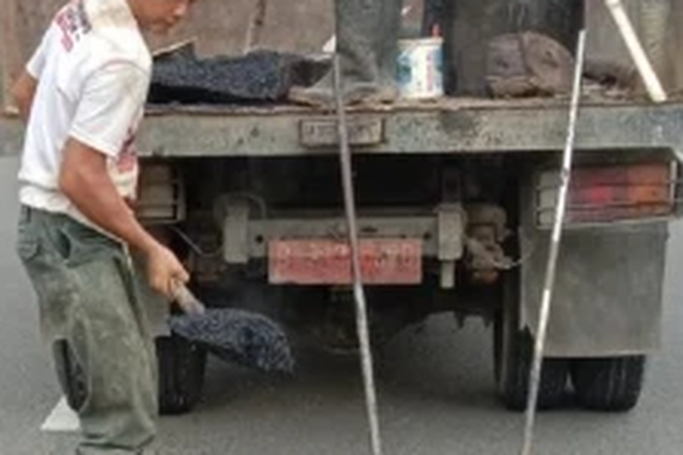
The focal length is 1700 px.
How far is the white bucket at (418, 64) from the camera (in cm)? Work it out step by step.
Edge pixels: (421, 36), (421, 101)
Actual size ≈ 22.7 cm
Size in pixels = 101 − 36 = 65 px
Distance = focal length × actual size / size in pixels = 1700 × 22.7 / 65 = 593.7 cm
